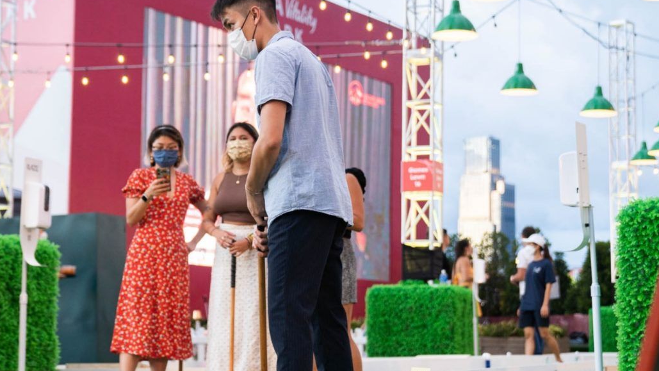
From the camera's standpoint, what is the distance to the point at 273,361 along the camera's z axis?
17.5 ft

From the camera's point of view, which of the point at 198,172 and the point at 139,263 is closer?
the point at 139,263

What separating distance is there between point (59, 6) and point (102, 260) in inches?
334

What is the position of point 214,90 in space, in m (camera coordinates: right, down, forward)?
(-2.20, -1.81, 20.28)

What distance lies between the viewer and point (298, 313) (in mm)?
2943

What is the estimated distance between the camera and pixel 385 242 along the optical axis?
25370 millimetres

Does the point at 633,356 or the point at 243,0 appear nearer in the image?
the point at 243,0

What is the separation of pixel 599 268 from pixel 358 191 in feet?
61.2

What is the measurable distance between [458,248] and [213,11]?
9.05 meters

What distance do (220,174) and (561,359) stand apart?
6707 mm

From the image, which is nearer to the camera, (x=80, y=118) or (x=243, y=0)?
(x=243, y=0)

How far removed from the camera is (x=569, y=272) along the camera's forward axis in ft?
74.3

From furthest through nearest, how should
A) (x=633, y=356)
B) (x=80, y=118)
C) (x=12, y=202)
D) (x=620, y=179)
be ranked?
(x=620, y=179) → (x=80, y=118) → (x=12, y=202) → (x=633, y=356)

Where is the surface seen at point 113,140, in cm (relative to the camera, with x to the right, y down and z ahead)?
(-366, -77, 1789)

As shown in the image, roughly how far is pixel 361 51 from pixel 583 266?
6926mm

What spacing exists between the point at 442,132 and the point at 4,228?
23.1 ft

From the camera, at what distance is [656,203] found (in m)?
4.60

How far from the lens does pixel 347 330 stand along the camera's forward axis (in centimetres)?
352

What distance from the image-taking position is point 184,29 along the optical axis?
19789 millimetres

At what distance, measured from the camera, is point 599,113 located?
1553 centimetres

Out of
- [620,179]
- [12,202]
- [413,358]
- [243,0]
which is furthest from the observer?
[620,179]

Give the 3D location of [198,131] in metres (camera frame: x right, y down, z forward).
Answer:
(-2.44, -1.01, 19.83)

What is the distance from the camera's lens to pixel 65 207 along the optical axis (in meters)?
17.0
